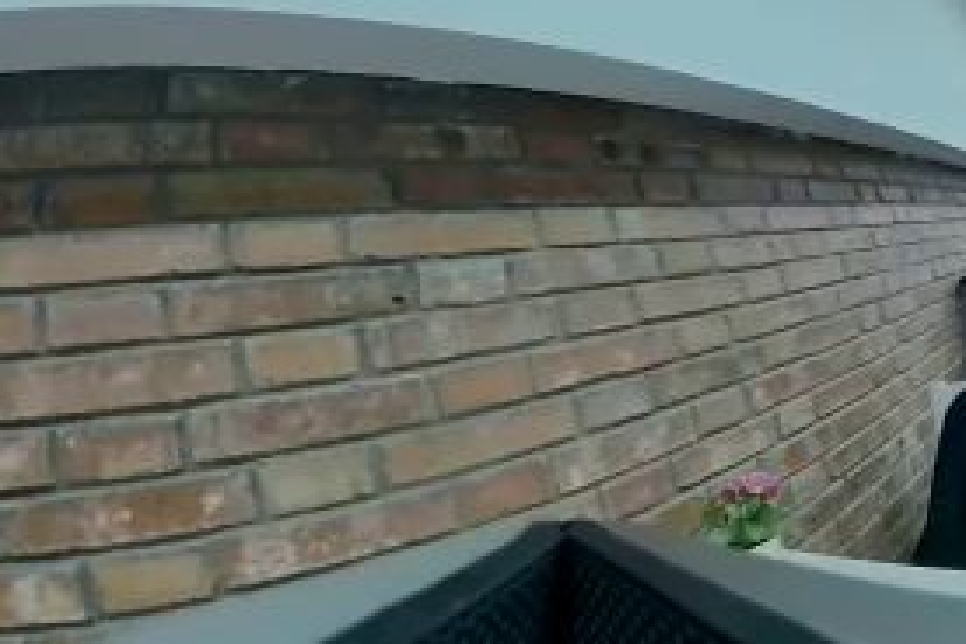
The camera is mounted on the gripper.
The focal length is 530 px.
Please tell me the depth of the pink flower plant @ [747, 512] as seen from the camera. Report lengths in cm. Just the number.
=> 58
